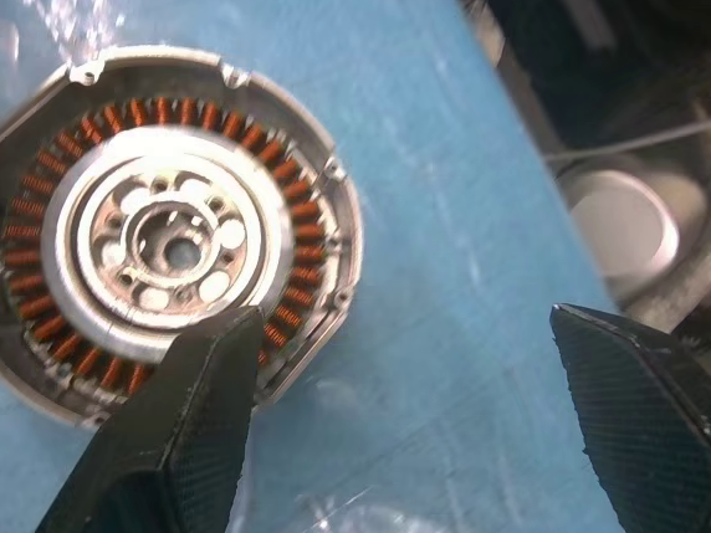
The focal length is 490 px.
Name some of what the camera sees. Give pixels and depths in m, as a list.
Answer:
- housing [160,232]: 0.119 m

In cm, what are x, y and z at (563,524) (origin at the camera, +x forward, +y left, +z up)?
(17.4, -7.6, -9.4)

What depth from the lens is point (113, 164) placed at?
118 millimetres

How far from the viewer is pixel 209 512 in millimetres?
69

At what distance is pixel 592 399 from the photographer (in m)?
0.087

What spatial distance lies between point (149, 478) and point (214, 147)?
0.092m

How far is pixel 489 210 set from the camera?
6.98 inches

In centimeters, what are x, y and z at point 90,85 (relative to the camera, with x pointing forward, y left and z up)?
(11.4, 6.2, 4.3)

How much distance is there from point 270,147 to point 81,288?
0.058 m

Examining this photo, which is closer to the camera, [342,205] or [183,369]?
[183,369]

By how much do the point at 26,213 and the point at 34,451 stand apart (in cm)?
6.9

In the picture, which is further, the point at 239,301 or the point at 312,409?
the point at 312,409

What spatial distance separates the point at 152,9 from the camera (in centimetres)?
15.5

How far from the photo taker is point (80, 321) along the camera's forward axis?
4.33 inches

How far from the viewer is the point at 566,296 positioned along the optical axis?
0.598ft

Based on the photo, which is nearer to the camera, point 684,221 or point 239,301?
point 239,301

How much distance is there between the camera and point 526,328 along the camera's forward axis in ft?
0.580

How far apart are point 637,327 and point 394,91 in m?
0.120
